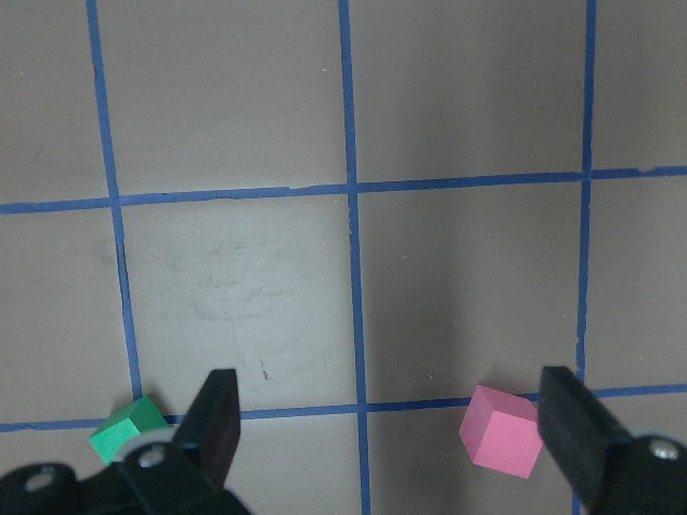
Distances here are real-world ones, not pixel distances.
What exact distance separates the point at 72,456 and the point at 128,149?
338mm

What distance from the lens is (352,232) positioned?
51.4cm

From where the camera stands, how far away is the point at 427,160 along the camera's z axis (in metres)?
0.504

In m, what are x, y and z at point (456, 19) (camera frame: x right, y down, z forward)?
(0.101, -0.227, 0.483)

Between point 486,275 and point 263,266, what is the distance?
0.762ft

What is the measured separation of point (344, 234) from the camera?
51.4cm

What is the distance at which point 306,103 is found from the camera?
1.613 feet

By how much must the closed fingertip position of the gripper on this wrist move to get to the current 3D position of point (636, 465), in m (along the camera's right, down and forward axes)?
(0.042, 0.001, -0.065)

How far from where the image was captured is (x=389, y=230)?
0.514 m

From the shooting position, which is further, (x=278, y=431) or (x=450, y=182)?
(x=278, y=431)

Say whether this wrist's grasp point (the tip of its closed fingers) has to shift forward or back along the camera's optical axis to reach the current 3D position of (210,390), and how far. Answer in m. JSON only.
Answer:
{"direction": "back", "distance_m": 0.030}

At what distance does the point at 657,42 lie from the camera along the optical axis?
492mm

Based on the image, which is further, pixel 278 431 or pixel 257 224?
pixel 278 431

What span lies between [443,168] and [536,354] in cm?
22.4

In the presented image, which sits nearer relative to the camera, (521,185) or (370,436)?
(521,185)

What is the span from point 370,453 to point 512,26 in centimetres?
46.6

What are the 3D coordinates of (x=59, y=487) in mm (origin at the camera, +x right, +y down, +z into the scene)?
(-53, 42, 91)

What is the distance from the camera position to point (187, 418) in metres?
0.115

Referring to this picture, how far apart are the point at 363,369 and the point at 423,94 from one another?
29.0cm

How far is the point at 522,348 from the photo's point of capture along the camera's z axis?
539 millimetres

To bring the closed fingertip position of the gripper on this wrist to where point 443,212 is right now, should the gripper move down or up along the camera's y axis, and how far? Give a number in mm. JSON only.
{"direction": "up", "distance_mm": 82}

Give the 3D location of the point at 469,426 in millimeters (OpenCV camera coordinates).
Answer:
(123, 180, 527)

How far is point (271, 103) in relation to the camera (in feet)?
1.610

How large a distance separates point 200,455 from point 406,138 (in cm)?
43.0

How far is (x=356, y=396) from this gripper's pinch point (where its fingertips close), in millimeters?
400
